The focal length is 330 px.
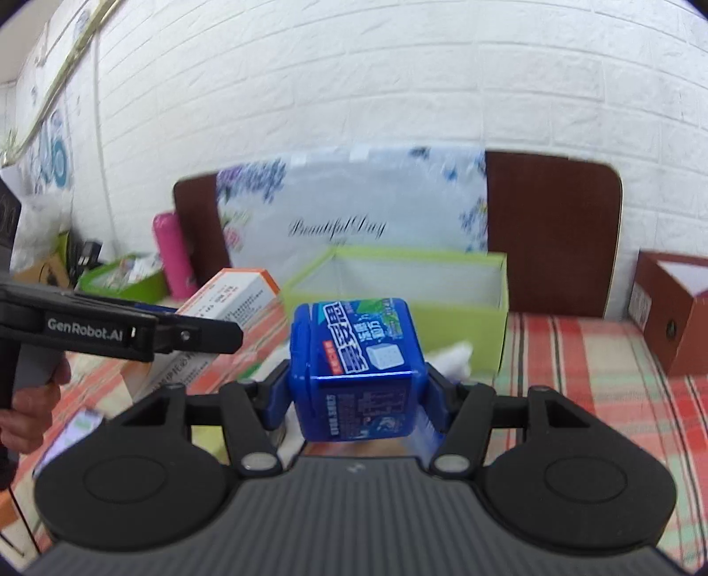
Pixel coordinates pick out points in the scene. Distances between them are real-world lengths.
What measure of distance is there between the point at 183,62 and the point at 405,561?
31.72 inches

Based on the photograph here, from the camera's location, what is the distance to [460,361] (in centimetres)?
28.7

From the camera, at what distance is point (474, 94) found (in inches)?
15.29

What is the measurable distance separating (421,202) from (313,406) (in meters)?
0.398

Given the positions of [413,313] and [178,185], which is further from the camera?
[178,185]

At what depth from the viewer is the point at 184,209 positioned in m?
0.647

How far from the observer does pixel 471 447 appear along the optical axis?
0.062 m

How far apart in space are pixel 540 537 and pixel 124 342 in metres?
0.134

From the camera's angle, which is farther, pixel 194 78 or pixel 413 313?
pixel 194 78

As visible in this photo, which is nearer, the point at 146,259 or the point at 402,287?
the point at 402,287

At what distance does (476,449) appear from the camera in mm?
61

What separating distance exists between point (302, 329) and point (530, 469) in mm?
102

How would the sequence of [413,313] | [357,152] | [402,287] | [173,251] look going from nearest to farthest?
[413,313] → [357,152] → [402,287] → [173,251]

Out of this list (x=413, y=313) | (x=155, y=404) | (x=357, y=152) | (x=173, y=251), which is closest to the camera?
(x=155, y=404)

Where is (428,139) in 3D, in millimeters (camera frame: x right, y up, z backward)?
(108, 216, -442)

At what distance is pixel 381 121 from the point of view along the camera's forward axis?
45.4 centimetres

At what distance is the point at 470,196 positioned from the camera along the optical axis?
432mm

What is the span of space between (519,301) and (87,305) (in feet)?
1.679

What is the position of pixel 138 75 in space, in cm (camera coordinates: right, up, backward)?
(-55.0, 53.5, -57.0)

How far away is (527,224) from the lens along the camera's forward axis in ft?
1.363

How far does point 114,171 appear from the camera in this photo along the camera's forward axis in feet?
2.388

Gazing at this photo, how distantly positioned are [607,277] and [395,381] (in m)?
0.464

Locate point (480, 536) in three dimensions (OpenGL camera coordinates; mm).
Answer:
(19, -38, -37)
